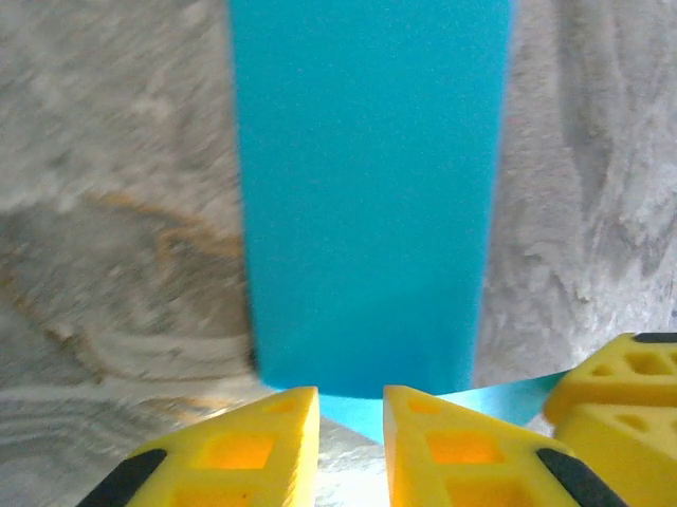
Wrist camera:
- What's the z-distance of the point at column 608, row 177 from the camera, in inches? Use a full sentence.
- Relative to the camera, the point at column 608, row 177 sits at a depth of 9.7 in.
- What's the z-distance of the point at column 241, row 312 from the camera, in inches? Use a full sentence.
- Relative to the camera, the point at column 241, row 312 sits at a depth of 3.8 in.
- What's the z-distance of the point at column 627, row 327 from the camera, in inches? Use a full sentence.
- Relative to the camera, the point at column 627, row 327 sits at a depth of 14.8 in.
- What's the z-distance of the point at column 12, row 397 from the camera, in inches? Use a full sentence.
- Relative to the camera, the point at column 12, row 397 sits at a depth of 2.7 in.
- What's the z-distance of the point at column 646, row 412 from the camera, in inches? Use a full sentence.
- Relative to the camera, the point at column 646, row 412 sits at a depth of 4.2 in.
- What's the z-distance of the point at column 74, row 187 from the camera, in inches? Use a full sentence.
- Relative to the camera, the point at column 74, row 187 sits at a depth of 2.7 in.
